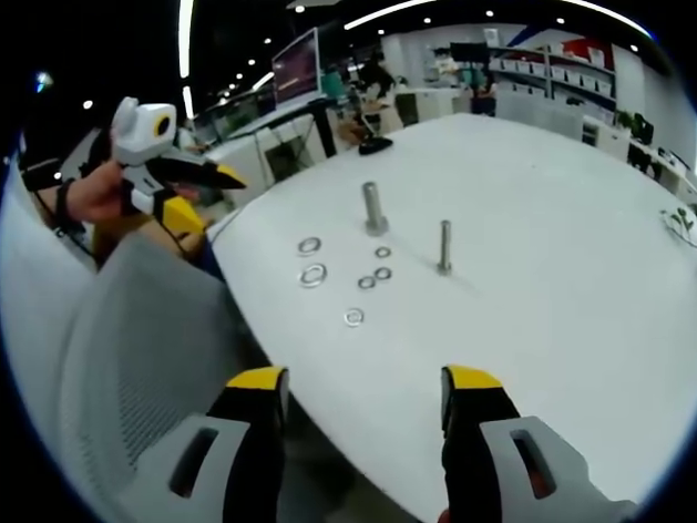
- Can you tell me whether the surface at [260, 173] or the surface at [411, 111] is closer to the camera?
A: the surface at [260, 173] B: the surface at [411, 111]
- A
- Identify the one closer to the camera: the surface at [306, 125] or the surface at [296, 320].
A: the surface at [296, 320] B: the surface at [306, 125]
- A
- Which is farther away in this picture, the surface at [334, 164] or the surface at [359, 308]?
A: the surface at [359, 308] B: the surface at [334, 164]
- B
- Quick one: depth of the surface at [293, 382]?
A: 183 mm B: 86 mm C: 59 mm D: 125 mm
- A
